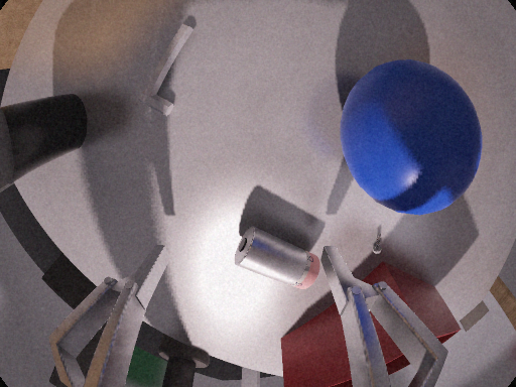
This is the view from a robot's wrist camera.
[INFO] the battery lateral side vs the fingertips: right
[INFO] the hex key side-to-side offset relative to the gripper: left: 0.039 meters
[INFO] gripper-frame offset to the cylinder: left: 0.107 meters, up: 0.081 meters and back: 0.014 meters
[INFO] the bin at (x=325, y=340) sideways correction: right: 0.075 meters
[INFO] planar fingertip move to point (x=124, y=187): left: 0.082 meters and up: 0.036 meters
